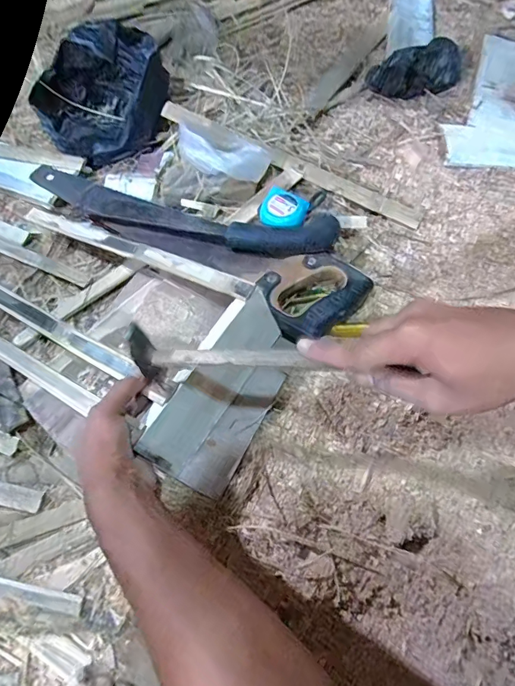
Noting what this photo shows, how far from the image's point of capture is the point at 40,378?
0.45 meters

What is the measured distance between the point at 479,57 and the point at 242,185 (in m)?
0.55

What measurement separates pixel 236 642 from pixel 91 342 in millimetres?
318

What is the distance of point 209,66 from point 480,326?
646mm

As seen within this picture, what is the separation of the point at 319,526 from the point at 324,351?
8.19 inches

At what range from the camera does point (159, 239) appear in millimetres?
571

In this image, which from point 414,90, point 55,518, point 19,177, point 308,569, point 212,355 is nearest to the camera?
point 212,355

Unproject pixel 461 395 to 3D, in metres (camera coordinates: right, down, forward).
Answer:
(0.130, 0.033, 0.277)

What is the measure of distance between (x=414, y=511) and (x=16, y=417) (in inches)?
16.72

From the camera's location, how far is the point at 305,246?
1.770 feet

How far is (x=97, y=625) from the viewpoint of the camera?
419mm

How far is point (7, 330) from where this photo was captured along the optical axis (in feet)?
1.78

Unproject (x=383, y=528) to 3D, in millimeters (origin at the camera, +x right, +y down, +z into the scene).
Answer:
(126, 184, 432)

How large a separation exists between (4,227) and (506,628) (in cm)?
76.4

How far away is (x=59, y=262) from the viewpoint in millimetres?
605

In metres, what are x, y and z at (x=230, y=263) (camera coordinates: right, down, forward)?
(-0.035, -0.103, 0.558)

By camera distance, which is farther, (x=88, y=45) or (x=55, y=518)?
(x=88, y=45)

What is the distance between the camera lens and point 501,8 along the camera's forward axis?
896 mm

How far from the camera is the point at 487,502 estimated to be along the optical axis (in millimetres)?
461

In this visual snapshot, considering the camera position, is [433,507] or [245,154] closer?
[433,507]

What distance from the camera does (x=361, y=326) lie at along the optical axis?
51.6 centimetres

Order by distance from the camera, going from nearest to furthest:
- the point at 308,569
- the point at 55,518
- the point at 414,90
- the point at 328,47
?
1. the point at 308,569
2. the point at 55,518
3. the point at 414,90
4. the point at 328,47

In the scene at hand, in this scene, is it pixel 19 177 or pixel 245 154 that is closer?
pixel 245 154
